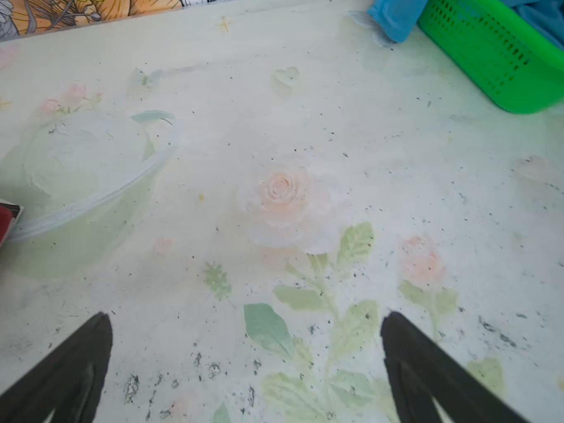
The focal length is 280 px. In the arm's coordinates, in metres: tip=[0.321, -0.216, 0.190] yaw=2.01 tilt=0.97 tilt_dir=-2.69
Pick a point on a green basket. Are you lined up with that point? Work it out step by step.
Green basket: pixel (522, 71)
Where the gripper would land if lowered vertically: (250, 336)
Error right in the picture ≈ 0.294 m
Error up in the picture ≈ 0.226 m
Picture right, in the arm's axes = (cos(yaw), sin(yaw)) = (cos(2.01), sin(2.01)) = (-0.425, 0.905)
Picture up, in the arm's axes = (-sin(yaw), cos(yaw)) = (-0.905, -0.425)
Move = error right * picture right + error up * picture up = 0.294 * (-0.425, 0.905) + 0.226 * (-0.905, -0.425) = (-0.329, 0.170) m
Goal = tip + move = (0.321, -0.216) + (-0.329, 0.170) = (-0.008, -0.046) m
Length of the move = sqrt((-0.329)^2 + 0.170^2) = 0.370 m
Lined up (within 0.02 m)? 0.370 >= 0.02, so no
